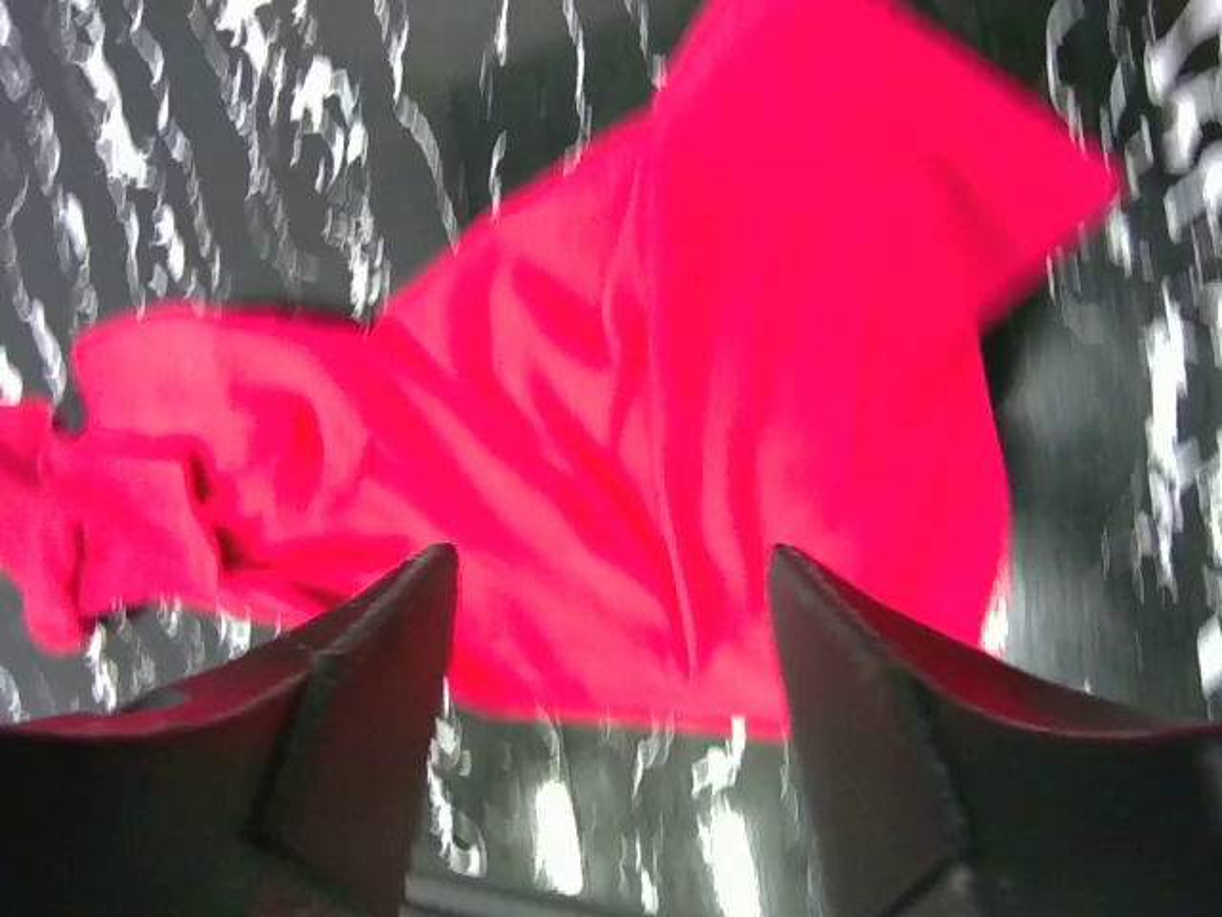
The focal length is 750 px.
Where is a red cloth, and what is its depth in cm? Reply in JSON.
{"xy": [701, 354], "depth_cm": 26.0}
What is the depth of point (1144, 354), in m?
0.221
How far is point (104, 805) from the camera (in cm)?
5.0
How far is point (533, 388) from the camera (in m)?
0.286
